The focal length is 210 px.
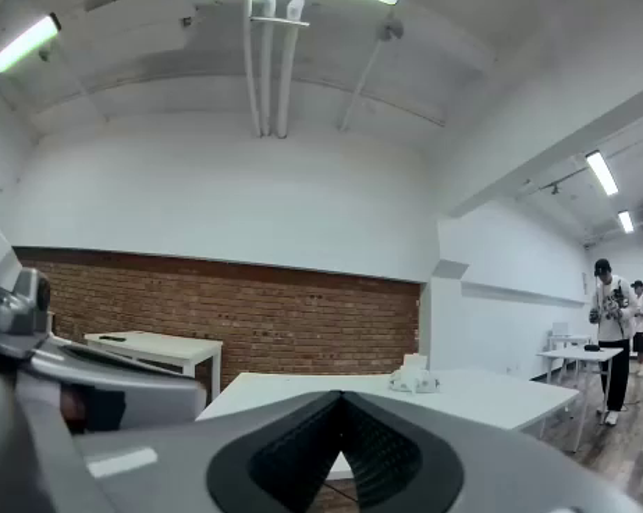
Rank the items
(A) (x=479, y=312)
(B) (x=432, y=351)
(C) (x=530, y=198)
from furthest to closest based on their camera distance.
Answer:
(C) (x=530, y=198), (A) (x=479, y=312), (B) (x=432, y=351)

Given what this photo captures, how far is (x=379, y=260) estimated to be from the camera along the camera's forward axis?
6.118 feet

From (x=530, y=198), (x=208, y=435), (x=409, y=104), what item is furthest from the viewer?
(x=530, y=198)

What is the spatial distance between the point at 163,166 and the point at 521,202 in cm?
488.4

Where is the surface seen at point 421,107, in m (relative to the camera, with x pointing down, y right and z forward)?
(-1.611, 0.992, 1.878)

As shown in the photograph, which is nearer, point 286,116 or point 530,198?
point 286,116

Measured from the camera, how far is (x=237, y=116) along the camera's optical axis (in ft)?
6.820

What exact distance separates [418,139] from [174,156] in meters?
2.614

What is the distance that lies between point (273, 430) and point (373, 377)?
2.964 feet

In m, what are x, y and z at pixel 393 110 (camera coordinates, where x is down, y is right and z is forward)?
(-1.540, 0.697, 1.923)

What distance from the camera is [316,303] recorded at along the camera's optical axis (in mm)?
1816

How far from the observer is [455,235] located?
1873 millimetres

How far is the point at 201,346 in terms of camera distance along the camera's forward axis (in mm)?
1242

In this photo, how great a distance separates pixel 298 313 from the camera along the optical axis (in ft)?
5.797

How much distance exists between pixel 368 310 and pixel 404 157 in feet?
5.900

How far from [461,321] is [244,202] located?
2381 mm

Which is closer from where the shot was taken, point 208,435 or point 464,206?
point 208,435

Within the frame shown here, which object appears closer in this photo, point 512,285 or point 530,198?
point 512,285

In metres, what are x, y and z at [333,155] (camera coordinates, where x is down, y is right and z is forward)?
(-1.050, 0.107, 2.100)

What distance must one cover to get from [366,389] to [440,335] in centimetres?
148.8

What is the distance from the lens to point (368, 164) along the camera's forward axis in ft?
7.017

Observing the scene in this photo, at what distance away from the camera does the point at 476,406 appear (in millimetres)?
419

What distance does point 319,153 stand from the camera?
81.78 inches
